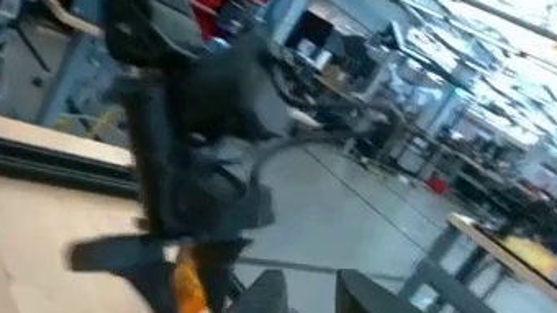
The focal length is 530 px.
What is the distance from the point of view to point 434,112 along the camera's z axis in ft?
18.44

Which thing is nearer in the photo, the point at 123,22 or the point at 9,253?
the point at 123,22

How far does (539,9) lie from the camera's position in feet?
16.56

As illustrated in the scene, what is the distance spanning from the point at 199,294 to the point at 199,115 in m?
0.21

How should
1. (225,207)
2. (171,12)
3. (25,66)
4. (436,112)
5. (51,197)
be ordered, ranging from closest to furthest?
(225,207)
(171,12)
(51,197)
(25,66)
(436,112)

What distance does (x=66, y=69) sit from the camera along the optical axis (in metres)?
2.69

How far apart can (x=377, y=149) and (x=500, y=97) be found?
4.270 ft

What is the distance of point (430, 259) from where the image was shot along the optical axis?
2863mm

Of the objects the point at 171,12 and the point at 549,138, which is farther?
the point at 549,138

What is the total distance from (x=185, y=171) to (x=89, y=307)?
233 mm

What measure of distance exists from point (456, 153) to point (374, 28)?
1.53 metres

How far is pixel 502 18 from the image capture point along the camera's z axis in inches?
209.19

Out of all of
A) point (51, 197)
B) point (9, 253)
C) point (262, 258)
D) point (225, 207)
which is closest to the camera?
point (225, 207)

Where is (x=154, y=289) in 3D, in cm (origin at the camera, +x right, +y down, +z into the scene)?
(-9.6, 10.3, 40.1)

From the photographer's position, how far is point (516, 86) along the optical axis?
208.76 inches

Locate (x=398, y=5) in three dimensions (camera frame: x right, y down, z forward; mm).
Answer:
(1218, -1523, 5591)

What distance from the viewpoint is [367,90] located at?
5688mm

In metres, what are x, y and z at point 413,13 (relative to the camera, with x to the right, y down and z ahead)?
(1.372, -1.443, 5.604)

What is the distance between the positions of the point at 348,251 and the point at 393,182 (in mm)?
2047

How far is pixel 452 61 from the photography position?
5555 millimetres

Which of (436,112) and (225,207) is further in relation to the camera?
(436,112)

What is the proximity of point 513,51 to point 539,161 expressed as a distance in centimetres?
108.6

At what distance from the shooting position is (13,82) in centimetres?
324.3
